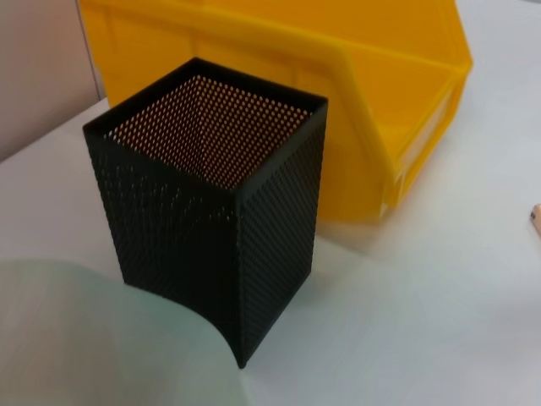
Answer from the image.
(1) Range to the spot at (85, 99)? A rough figure will do.
Solution: The distance from the camera to the spot at (85, 99) comes out to 428 millimeters.
(2) How far does the camera sit from the spot at (237, 266)? A rough figure will do.
Solution: The range from the camera to the spot at (237, 266) is 195 millimeters.
(3) What's the depth of the spot at (356, 310) in this frame? A rough figure will do.
Solution: The depth of the spot at (356, 310) is 268 millimeters.
(4) Work out how far the spot at (450, 115) is from the spot at (356, 310). A rough figure will do.
Solution: The spot at (356, 310) lies at a distance from the spot at (450, 115) of about 158 millimeters.
(5) What's the camera depth reading for the spot at (306, 20)? A rough figure will do.
Solution: In this image, the depth of the spot at (306, 20) is roughly 375 millimeters.
(6) Need depth of the spot at (450, 115) from the camera. A rough figure will do.
Solution: From the lens, the spot at (450, 115) is about 346 millimeters away.
